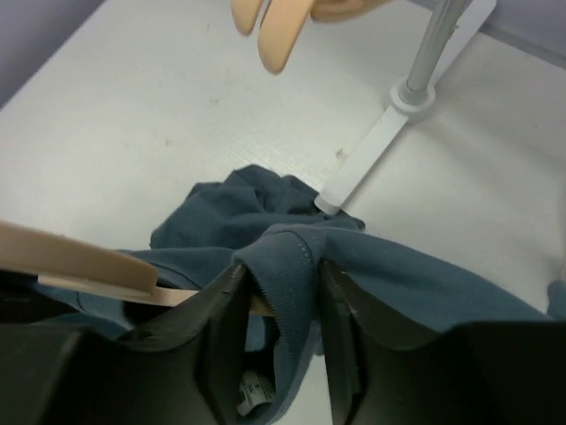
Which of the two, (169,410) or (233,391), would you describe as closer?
(169,410)

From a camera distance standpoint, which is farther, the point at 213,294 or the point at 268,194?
the point at 268,194

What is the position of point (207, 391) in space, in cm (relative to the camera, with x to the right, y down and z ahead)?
(-1.6, 3.8, 7.9)

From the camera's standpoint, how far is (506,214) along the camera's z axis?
1.408ft

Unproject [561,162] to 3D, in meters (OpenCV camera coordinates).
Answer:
(0.334, -0.060, 0.439)

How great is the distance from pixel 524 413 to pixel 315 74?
20.94 inches

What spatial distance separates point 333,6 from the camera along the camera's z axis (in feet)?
0.579

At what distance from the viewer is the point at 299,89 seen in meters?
0.514

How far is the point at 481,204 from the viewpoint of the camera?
43.6 centimetres

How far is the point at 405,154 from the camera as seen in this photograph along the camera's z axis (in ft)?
1.531

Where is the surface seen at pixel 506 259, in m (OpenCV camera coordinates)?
(0.252, 0.053, 0.414)

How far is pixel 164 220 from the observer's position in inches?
18.82

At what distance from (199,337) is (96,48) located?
64.7cm

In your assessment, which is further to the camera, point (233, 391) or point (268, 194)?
point (268, 194)

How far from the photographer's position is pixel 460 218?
435 mm

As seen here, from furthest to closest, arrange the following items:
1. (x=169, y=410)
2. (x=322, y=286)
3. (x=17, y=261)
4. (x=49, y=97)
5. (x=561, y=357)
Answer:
(x=49, y=97)
(x=322, y=286)
(x=17, y=261)
(x=169, y=410)
(x=561, y=357)

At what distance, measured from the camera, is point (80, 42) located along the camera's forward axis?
591mm

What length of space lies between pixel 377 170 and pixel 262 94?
192mm

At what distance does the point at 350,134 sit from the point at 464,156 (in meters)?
0.143

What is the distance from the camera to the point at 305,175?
1.557 feet

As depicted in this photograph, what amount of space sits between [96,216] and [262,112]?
263mm

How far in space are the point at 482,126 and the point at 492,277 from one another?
0.623 feet

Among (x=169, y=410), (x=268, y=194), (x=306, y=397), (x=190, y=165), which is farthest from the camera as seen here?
(x=190, y=165)
